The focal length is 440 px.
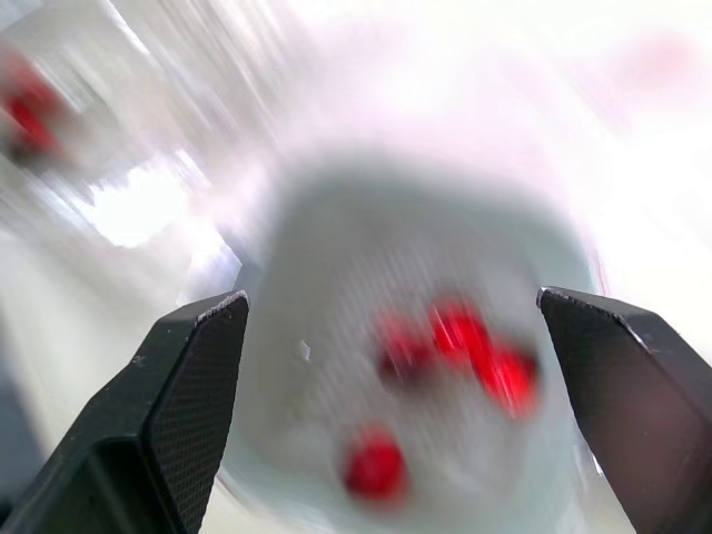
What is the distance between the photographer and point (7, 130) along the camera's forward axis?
1.010 ft

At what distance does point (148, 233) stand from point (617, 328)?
0.918ft

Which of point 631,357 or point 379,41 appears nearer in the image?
point 631,357

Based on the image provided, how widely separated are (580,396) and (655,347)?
2.2 cm

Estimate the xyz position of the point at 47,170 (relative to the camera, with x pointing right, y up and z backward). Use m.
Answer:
(-0.217, 0.067, -0.299)

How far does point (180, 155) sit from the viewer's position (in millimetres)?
300

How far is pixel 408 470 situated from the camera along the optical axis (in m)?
0.21

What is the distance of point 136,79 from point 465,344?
300 mm

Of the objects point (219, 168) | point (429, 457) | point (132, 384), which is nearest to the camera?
point (132, 384)

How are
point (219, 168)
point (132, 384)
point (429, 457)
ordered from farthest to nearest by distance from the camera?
point (219, 168) → point (429, 457) → point (132, 384)

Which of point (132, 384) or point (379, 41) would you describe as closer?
point (132, 384)

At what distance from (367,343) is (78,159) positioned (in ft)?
0.80

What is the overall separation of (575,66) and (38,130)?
1.287 ft

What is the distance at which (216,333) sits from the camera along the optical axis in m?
0.08

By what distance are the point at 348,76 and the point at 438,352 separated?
20.9cm

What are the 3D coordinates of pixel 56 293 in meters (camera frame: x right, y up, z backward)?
(-0.193, -0.017, -0.273)

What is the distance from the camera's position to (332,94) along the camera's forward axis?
0.31 metres

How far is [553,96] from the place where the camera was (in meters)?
0.31

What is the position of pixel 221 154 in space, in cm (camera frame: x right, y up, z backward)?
(-9.4, 7.8, -29.8)

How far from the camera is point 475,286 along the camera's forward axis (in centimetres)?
23.4

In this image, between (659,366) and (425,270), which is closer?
(659,366)

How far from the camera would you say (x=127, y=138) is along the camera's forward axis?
0.31 meters

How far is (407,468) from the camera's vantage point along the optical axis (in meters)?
0.21
